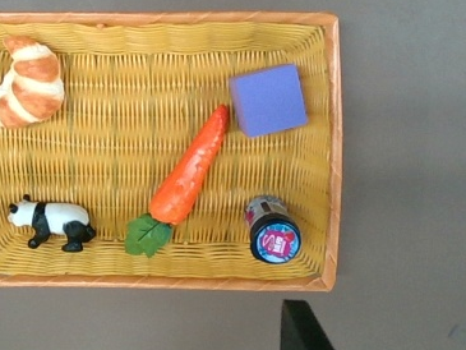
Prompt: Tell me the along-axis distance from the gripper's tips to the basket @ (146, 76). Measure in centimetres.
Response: 39.1 centimetres.

